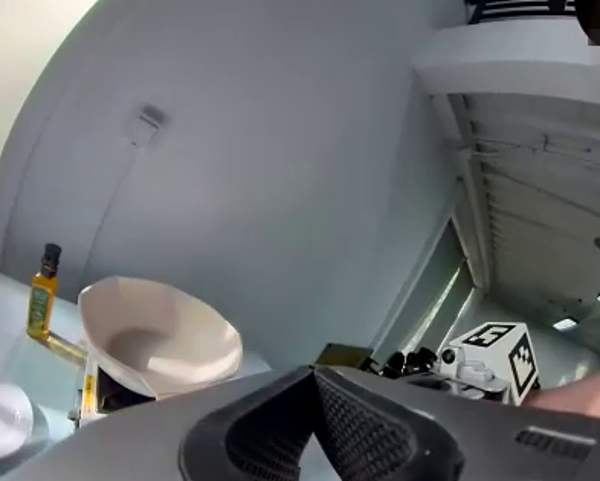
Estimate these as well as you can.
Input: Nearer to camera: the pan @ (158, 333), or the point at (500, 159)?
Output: the pan @ (158, 333)
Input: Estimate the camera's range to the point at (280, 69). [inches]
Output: ~30.6in
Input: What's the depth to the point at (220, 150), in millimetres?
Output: ~752mm
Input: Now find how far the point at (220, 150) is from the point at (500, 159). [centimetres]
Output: ~223.9cm
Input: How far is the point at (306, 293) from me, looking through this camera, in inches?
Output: ~45.5in
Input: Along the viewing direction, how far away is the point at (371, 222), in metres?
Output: ~1.298m
